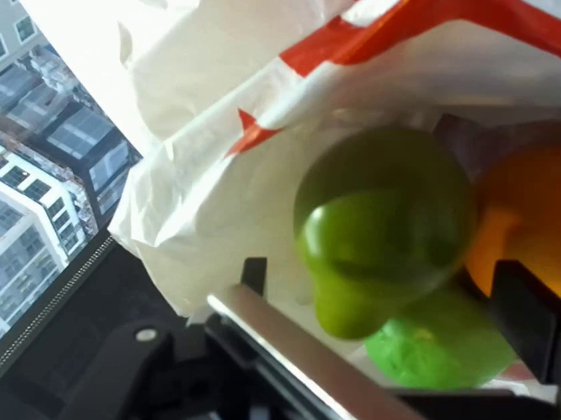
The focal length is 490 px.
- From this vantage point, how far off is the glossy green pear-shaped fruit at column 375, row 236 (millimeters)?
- 151 mm.
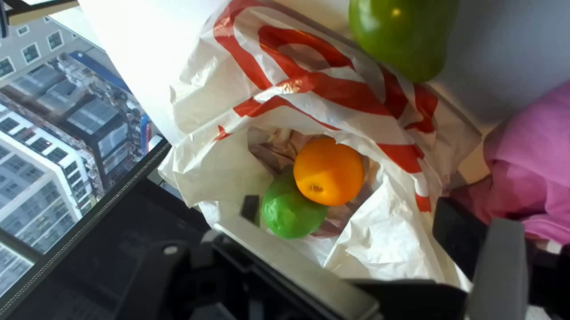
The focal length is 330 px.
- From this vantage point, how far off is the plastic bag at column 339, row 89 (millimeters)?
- 245 mm.
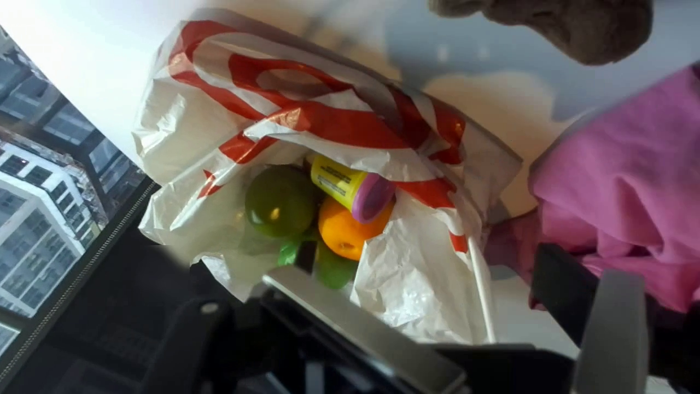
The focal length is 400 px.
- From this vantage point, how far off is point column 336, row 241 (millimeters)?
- 341 mm.
